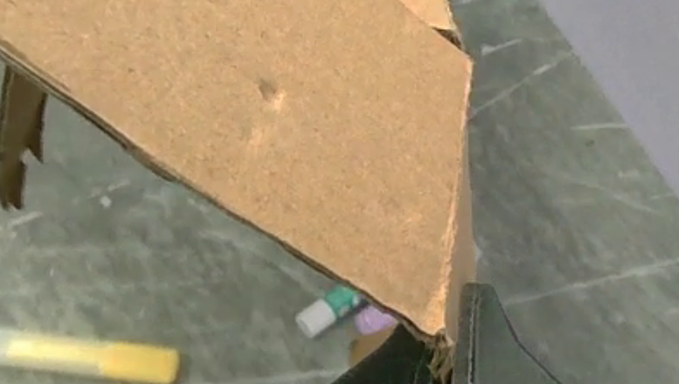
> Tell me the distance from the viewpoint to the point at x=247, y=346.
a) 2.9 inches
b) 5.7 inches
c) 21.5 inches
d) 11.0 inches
c) 21.5 inches
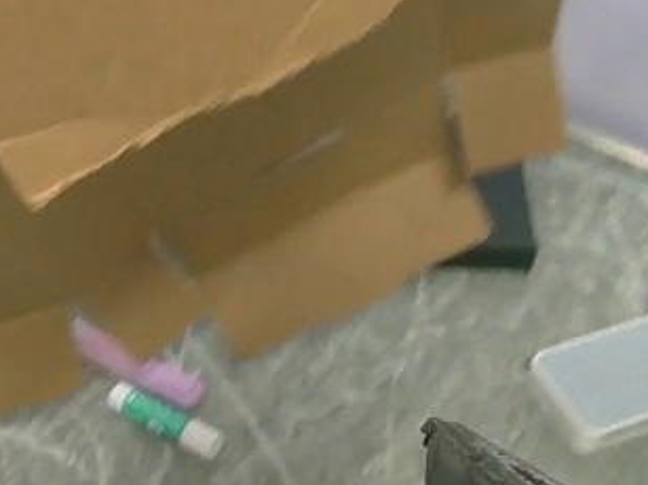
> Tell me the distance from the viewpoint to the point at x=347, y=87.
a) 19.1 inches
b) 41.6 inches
a) 19.1 inches
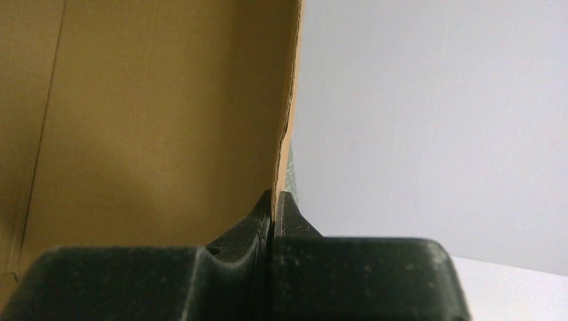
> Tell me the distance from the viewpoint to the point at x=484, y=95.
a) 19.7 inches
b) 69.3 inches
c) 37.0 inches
a) 19.7 inches
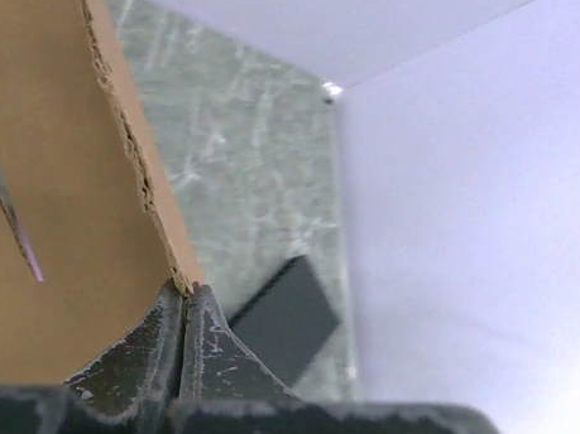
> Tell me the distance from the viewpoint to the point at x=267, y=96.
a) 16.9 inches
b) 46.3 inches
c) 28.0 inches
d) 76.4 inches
c) 28.0 inches
